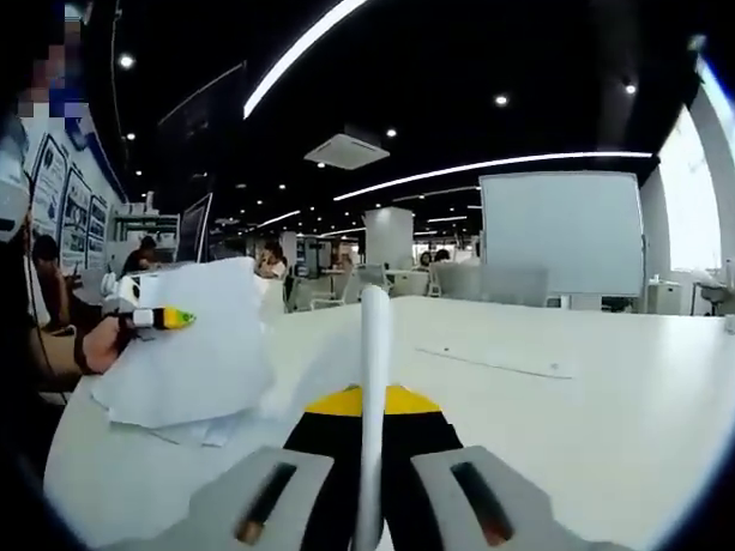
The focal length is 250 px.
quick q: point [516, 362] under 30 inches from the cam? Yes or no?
yes
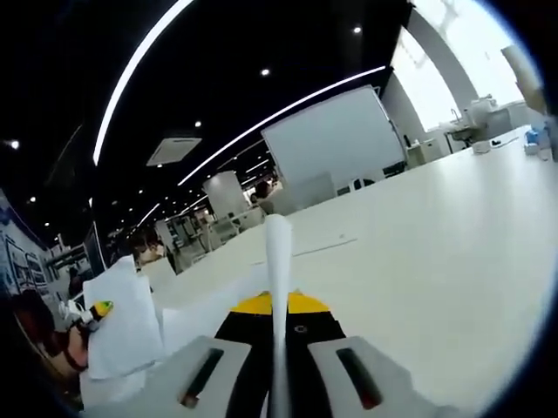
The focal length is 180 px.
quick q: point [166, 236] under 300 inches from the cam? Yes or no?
yes
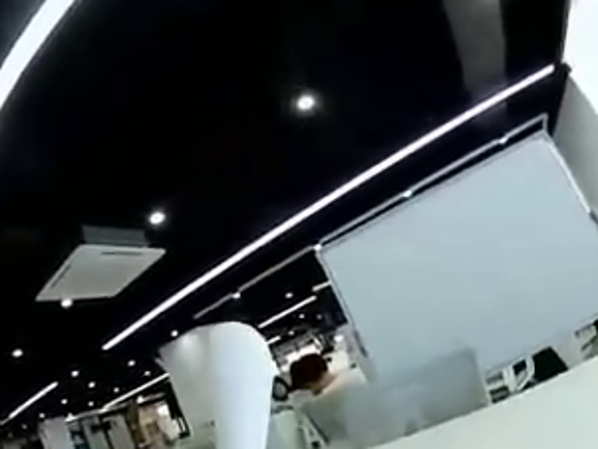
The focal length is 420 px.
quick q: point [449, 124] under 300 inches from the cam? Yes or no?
yes
